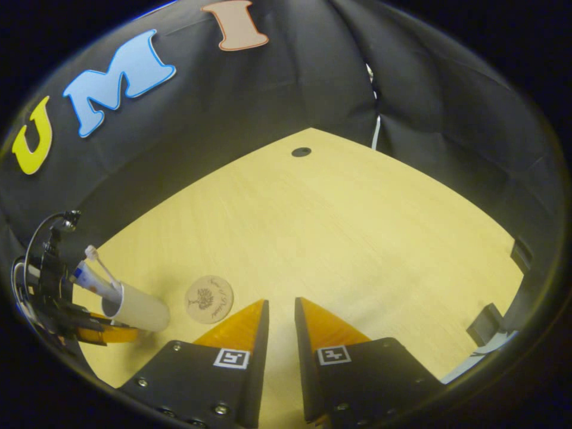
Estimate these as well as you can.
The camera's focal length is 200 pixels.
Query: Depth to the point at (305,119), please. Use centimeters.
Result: 61.9 centimeters
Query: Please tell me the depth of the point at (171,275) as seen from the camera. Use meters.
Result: 0.319 meters
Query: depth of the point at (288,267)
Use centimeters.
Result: 28.0 centimeters
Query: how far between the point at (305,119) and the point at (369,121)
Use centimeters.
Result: 24.1 centimeters
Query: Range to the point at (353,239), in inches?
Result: 11.2 inches
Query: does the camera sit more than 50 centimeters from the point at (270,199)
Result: no
